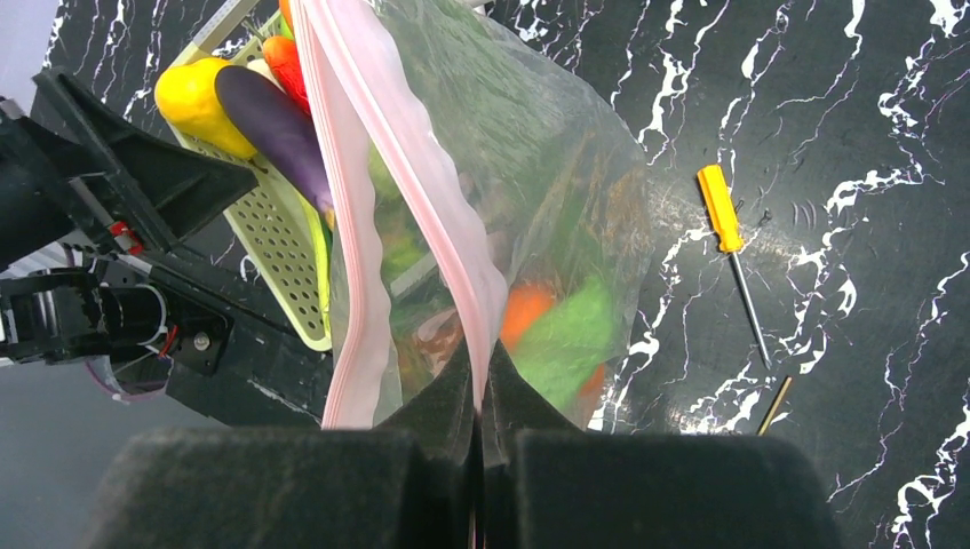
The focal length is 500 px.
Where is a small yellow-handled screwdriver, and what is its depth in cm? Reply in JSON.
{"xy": [715, 191], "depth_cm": 38.0}
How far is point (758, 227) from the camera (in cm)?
38.5
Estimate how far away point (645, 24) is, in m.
0.407
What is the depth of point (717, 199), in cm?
37.9
